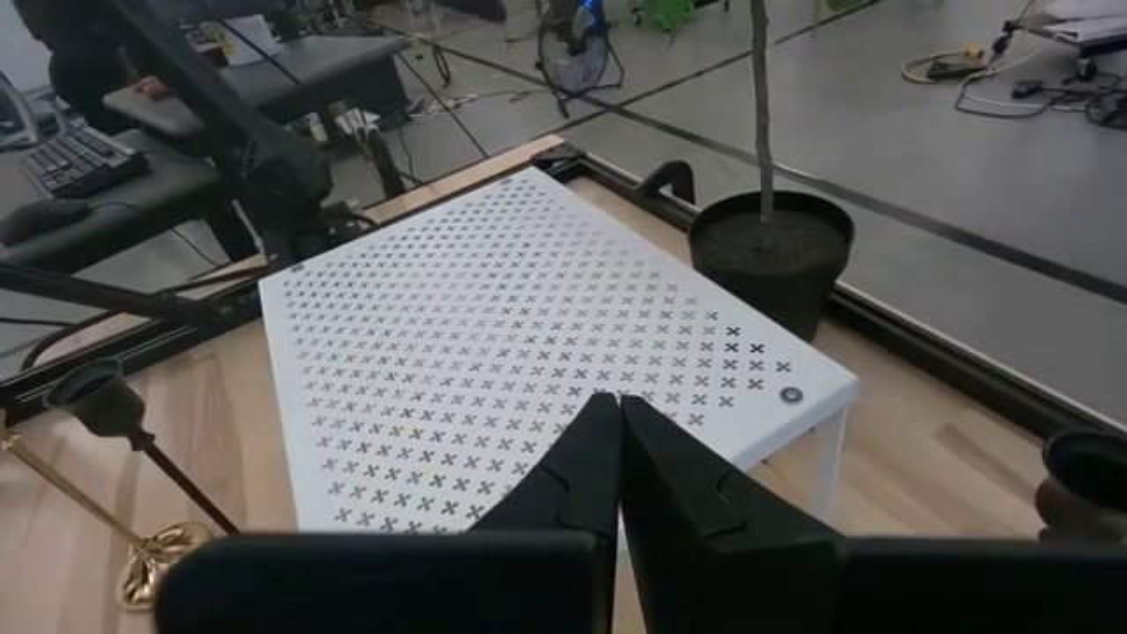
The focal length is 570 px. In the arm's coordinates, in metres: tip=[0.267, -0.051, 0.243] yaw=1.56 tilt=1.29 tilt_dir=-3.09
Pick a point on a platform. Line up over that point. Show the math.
Platform: pixel (529, 335)
Where the gripper would land: below the picture
Gap right in the picture ≈ -0.053 m
Gap up in the picture ≈ 0.161 m
Picture right, in the arm's axes = (cos(yaw), sin(yaw)) = (cos(1.56), sin(1.56)) = (0.011, 1.000)
Picture up, in the arm's axes = (-sin(yaw), cos(yaw)) = (-1.000, 0.011)
Move = gap right × picture right + gap up × picture up = -0.053 × (0.011, 1.000) + 0.161 × (-1.000, 0.011) = (-0.162, -0.051) m
New position = tip + move = (0.267, -0.051) + (-0.162, -0.051) = (0.105, -0.102) m
Distance to move = √((-0.162)² + (-0.051)²) = 0.170 m
Already lined up (within 0.02 m)? 0.170 ≥ 0.02, so no
